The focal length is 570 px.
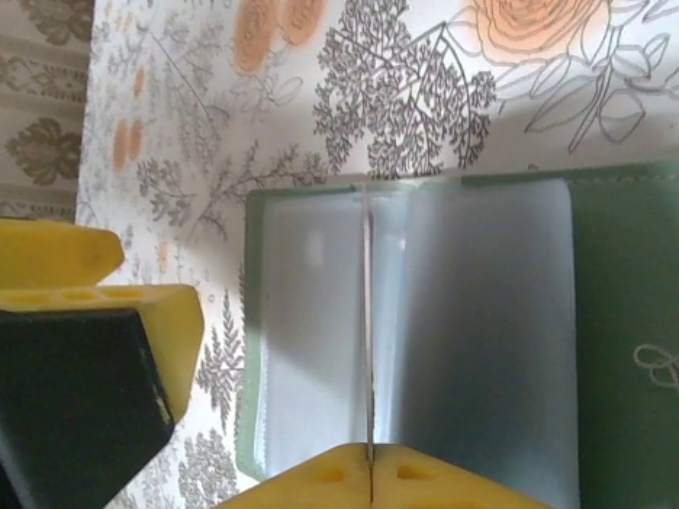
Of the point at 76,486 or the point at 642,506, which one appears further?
the point at 76,486

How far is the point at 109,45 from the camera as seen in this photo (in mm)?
464

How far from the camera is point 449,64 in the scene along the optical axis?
0.471ft

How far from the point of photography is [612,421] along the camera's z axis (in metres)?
0.100

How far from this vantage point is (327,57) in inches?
7.54

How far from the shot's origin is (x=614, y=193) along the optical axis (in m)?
0.102

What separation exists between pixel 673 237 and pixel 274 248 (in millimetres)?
131

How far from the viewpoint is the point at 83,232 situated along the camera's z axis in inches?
9.28

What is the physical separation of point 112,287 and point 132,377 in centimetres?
3.2

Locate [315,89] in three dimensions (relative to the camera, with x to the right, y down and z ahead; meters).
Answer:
(-0.008, -0.057, 0.197)

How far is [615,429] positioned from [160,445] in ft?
0.347

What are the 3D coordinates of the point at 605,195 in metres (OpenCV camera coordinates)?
(0.050, -0.011, 0.104)

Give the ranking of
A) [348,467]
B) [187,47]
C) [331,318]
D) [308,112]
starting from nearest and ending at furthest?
[348,467], [331,318], [308,112], [187,47]

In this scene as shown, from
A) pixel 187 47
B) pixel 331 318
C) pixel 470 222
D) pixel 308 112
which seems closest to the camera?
pixel 470 222

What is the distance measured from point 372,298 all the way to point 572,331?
6.3cm

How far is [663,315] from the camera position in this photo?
0.094 meters

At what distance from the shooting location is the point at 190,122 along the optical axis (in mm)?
297

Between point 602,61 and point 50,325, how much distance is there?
4.93 inches

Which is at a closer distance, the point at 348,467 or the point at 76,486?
the point at 348,467

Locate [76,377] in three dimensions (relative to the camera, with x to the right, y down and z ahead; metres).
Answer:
(-0.058, 0.027, 0.127)

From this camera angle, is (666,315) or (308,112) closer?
(666,315)

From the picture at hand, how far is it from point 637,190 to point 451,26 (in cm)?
6.9

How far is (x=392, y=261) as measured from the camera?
147mm
